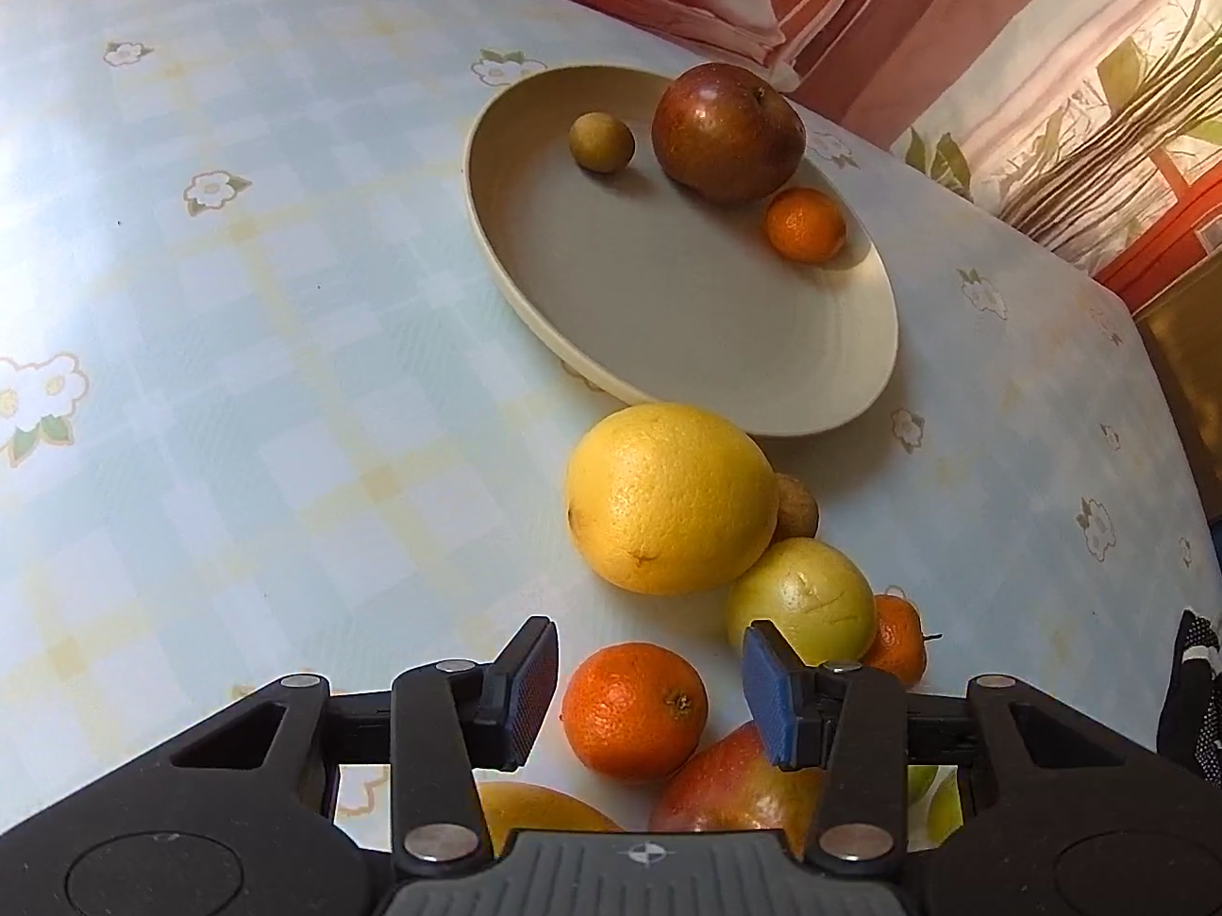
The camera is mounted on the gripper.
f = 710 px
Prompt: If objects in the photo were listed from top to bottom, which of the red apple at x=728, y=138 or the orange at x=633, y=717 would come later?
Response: The orange.

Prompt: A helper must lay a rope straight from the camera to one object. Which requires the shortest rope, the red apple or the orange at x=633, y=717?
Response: The orange.

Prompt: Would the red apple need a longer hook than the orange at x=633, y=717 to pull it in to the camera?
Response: Yes.

